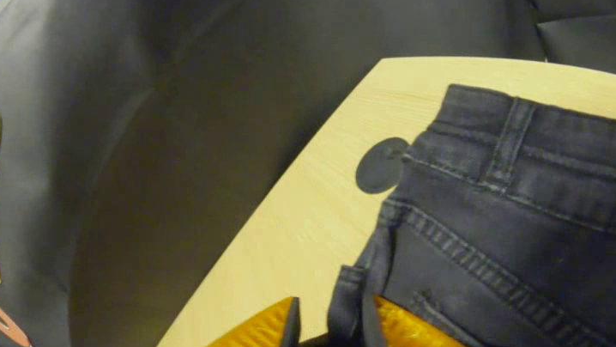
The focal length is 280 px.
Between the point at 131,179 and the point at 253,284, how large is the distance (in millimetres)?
176

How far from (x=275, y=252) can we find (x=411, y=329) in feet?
0.627

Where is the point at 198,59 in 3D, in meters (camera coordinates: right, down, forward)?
(-0.108, -0.126, 0.233)

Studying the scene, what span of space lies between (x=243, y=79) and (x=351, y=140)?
0.134 m

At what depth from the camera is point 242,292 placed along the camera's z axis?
0.878 ft

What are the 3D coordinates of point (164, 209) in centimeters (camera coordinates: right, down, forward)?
(-16.2, 4.3, 27.7)

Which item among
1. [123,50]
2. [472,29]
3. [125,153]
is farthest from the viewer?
[472,29]

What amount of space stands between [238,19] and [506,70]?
25.1cm

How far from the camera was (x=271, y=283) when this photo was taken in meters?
0.240

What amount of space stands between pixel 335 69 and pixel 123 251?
1.172 ft

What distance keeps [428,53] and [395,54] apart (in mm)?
50

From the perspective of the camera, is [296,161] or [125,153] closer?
[125,153]

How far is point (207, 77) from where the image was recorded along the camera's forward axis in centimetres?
24.6

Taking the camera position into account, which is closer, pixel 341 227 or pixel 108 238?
pixel 341 227

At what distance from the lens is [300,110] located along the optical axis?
1.046 feet

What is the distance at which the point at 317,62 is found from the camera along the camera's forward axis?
299mm

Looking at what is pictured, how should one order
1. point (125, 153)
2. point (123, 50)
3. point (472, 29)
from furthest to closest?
1. point (472, 29)
2. point (125, 153)
3. point (123, 50)

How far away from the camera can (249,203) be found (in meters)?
0.339

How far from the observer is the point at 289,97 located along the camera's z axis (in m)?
0.303

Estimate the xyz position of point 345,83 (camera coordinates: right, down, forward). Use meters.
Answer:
(0.045, -0.129, 0.330)

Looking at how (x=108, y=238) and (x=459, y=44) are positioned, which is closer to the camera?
(x=108, y=238)

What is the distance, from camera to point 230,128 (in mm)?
284

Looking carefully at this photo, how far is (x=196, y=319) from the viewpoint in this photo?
31.5 centimetres
